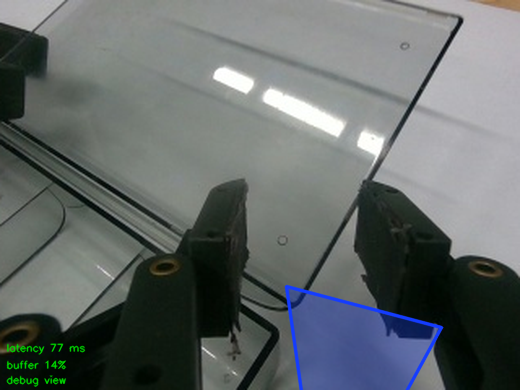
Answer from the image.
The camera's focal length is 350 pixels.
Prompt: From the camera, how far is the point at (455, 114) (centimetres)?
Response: ~19.6 cm

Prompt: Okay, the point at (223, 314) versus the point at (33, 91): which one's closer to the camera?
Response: The point at (223, 314)

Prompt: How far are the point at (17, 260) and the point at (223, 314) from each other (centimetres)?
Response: ~13.4 cm

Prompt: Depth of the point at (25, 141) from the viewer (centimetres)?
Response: ~15.0 cm

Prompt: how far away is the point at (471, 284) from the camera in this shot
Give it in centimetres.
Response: ~6.0 cm

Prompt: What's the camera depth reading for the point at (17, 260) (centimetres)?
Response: ~16.2 cm

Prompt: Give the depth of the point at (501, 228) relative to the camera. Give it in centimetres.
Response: ~15.3 cm

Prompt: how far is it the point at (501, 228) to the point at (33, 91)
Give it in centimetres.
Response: ~23.2 cm

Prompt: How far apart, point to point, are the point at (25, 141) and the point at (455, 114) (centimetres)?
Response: ~21.5 cm

